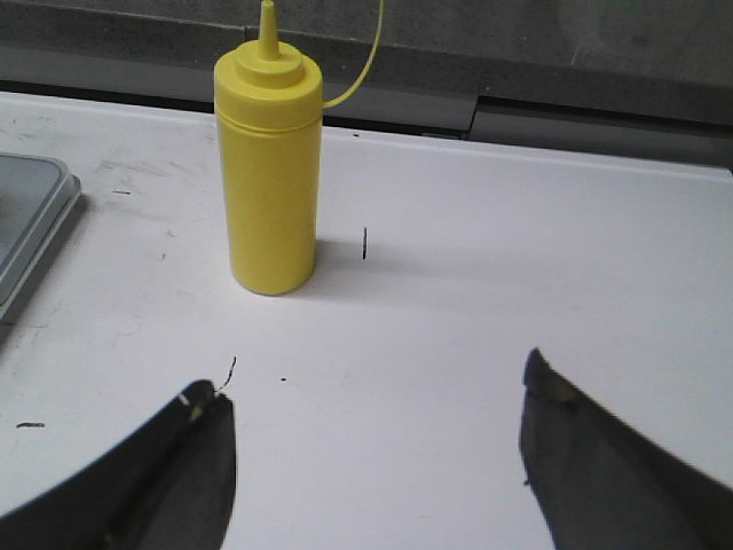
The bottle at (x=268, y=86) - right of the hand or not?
No.
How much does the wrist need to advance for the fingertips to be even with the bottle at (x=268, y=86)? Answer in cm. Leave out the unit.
22.2
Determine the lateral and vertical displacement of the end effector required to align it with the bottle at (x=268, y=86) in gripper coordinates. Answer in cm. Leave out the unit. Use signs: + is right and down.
[-5.6, -5.2]
